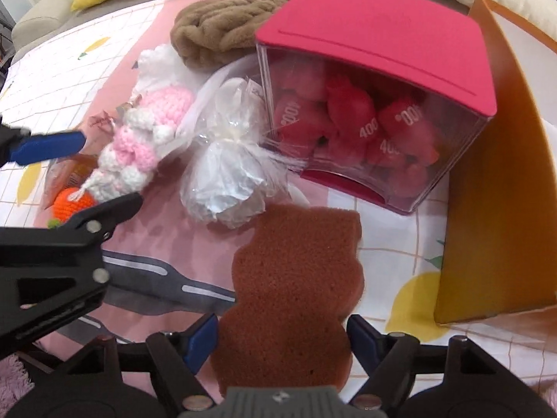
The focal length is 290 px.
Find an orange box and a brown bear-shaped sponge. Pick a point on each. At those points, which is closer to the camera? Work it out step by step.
Orange box: pixel (511, 207), depth ≈ 11.2 cm
Brown bear-shaped sponge: pixel (296, 284), depth ≈ 13.8 cm
Compare the depths: 11.2 < 13.8
Answer: orange box
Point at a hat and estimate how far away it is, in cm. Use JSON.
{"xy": [141, 145], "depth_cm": 14.9}
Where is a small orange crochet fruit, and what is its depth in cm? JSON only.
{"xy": [74, 205], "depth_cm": 18.2}
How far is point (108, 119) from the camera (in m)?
0.176
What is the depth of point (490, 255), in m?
0.126
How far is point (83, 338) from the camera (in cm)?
18.3
